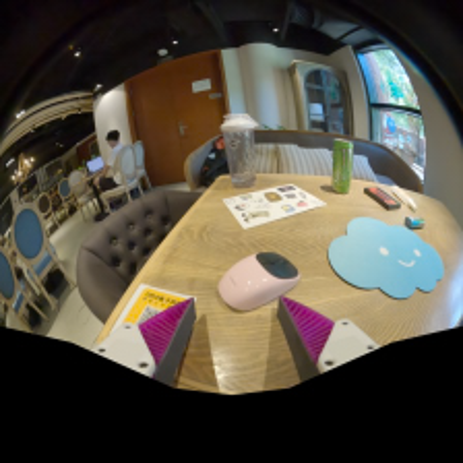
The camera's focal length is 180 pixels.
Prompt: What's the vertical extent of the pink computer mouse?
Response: around 3.2 cm

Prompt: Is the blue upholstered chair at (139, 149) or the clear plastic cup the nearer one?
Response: the clear plastic cup

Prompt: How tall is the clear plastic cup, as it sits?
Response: around 20.6 cm

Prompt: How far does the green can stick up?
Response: around 14.3 cm

